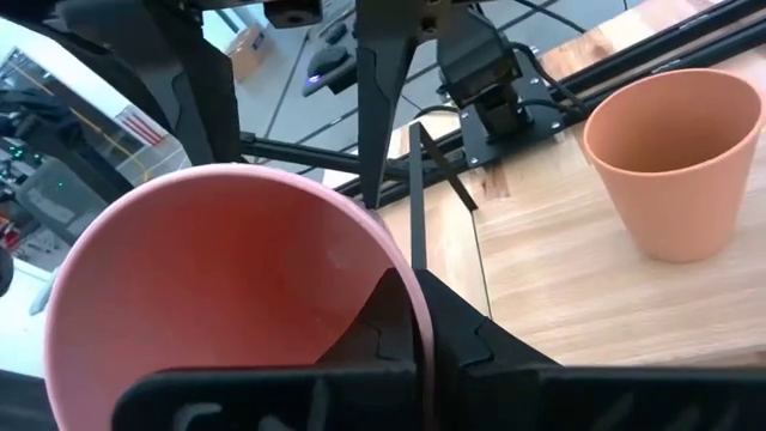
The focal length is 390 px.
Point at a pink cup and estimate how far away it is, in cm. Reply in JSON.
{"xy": [222, 271], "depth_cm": 11.8}
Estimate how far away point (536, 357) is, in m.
0.063
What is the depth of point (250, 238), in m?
0.120
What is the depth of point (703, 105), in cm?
24.2
